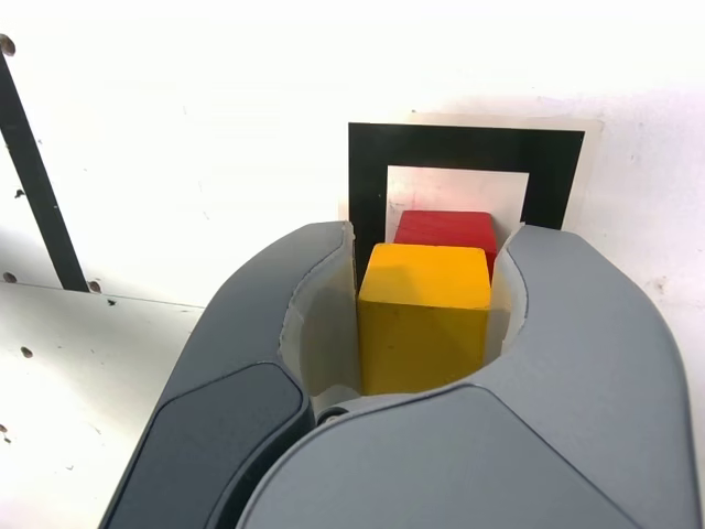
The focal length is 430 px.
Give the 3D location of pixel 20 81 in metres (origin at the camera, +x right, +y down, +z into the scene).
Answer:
(-0.165, -0.092, 0.213)

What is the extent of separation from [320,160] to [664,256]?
0.527 feet

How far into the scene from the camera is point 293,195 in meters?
0.212

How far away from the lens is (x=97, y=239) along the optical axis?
0.251 metres

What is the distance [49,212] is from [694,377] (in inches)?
14.20

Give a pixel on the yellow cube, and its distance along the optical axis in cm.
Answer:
[425,320], 12.1 cm

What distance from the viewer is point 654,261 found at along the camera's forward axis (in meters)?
0.191

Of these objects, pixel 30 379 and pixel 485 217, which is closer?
pixel 485 217

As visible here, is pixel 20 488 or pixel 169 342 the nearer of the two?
pixel 169 342

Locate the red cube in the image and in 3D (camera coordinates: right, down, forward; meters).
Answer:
(445,228), at (0.041, -0.015, 0.182)

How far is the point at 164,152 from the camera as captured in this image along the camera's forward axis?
0.707 ft

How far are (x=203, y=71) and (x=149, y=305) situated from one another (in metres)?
0.148

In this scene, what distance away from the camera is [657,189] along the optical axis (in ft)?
0.581

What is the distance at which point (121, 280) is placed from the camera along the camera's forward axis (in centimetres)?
26.2

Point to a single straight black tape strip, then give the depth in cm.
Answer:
(33, 187), 24.3 cm

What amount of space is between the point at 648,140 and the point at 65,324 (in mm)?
348

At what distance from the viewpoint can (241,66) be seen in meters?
0.188

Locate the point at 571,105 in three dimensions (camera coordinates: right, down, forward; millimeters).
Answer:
(88, -63, 169)

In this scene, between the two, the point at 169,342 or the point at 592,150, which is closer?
the point at 592,150

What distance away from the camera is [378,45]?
6.83 inches
